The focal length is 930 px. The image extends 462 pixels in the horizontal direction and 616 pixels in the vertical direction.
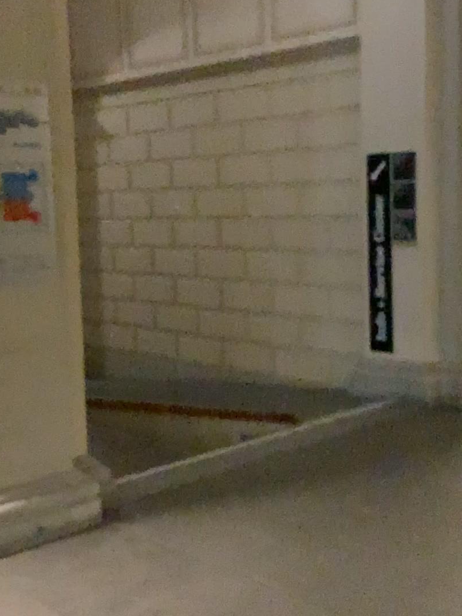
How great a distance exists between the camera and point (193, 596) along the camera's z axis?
141 inches

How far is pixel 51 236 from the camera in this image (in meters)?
4.20

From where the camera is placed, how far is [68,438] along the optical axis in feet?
14.5

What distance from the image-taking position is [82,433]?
455cm

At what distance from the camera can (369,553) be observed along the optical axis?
155 inches

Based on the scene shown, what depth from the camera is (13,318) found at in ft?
13.6

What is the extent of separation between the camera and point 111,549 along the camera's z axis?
407 cm
